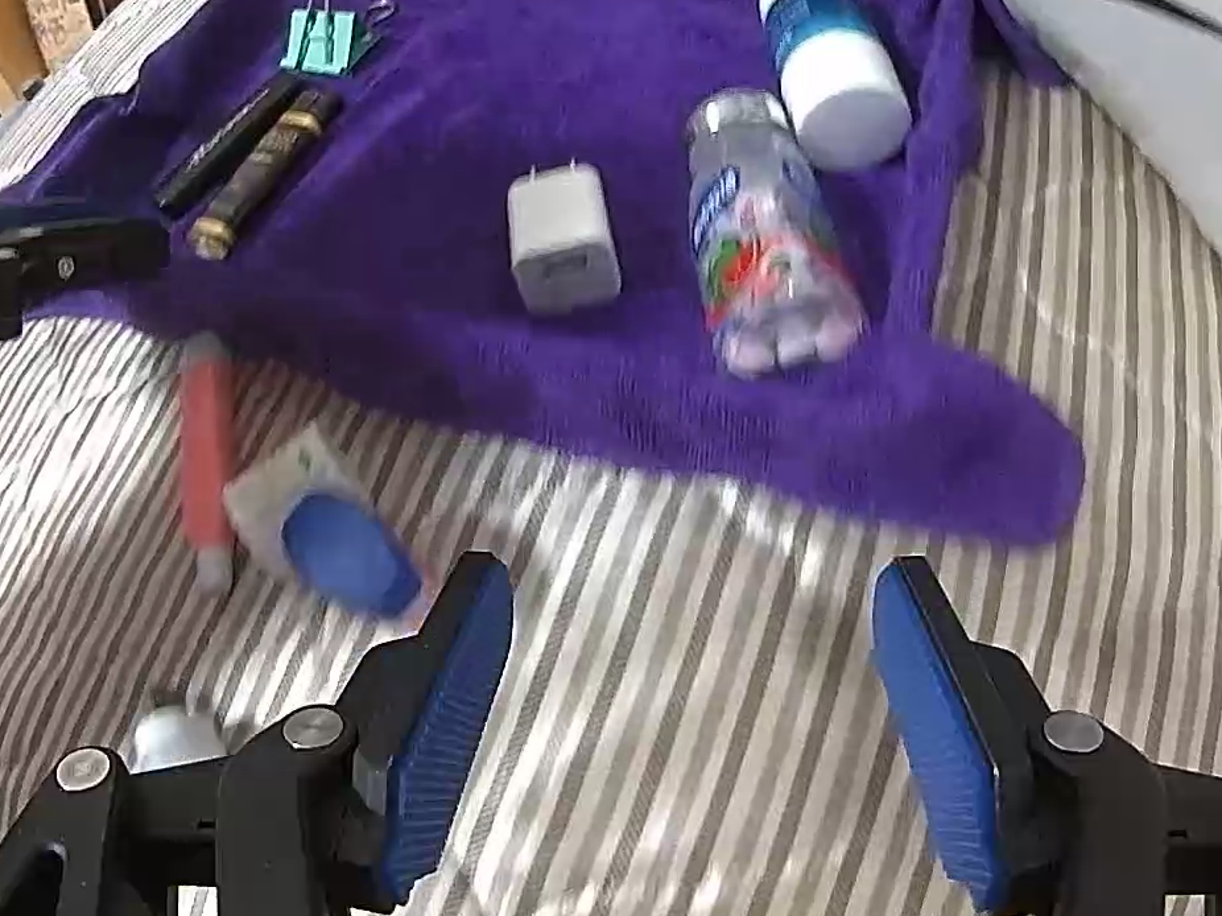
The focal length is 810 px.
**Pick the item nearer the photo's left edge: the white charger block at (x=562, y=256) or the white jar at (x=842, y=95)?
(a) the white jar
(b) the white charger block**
b

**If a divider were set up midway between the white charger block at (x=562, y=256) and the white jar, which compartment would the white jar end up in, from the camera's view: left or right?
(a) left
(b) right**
b

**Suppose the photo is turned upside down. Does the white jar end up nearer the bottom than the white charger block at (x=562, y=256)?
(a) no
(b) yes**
b

